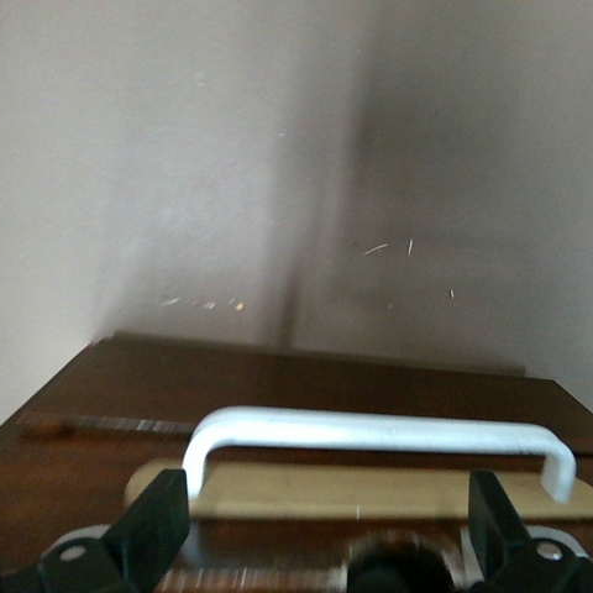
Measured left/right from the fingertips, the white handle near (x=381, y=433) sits 19 millimetres to the right.
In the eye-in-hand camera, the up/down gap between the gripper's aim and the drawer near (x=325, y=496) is 20 millimetres down.
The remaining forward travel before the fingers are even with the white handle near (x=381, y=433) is 38 millimetres.
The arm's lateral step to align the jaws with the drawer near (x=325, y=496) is 4 millimetres to the left.
